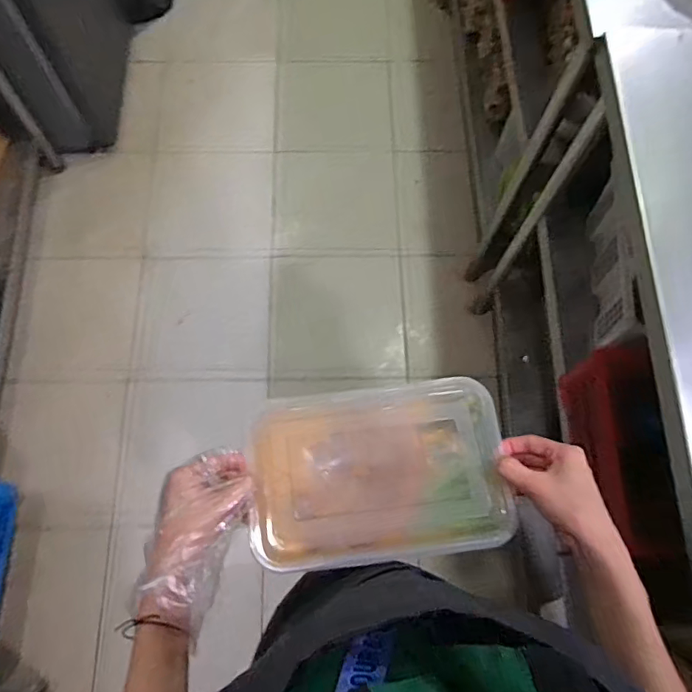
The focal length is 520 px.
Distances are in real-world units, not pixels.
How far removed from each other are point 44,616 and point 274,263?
3.912 ft

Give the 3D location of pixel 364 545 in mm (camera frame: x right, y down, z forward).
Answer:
(16, 182, 468)

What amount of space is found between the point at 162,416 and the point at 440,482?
122.2 cm

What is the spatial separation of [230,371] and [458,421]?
4.022ft

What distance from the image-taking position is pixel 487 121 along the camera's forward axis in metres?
1.718

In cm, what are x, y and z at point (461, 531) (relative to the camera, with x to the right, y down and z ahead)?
(10.5, 17.0, 47.4)

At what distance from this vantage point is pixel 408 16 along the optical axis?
2197 mm

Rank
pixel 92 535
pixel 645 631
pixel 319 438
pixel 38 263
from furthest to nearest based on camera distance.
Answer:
pixel 38 263 → pixel 92 535 → pixel 319 438 → pixel 645 631

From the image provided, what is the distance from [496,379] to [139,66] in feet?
5.215

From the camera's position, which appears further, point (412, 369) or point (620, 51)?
point (412, 369)

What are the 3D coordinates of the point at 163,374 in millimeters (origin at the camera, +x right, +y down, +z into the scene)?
(-555, 88, 1564)

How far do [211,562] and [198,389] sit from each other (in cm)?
123.5

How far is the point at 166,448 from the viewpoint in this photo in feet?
4.979

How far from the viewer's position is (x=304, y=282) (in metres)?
1.736

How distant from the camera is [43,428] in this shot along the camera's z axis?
1.428 meters

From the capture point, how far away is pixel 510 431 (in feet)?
4.646

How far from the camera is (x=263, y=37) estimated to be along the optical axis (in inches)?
84.04

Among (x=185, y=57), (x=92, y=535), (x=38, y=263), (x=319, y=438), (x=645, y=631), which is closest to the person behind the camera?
(x=645, y=631)

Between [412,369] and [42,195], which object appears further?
[42,195]

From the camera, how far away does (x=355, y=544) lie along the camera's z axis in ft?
1.532

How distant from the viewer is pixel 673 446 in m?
0.615

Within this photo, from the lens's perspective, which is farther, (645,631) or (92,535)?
(92,535)

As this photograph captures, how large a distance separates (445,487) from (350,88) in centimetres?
189.1
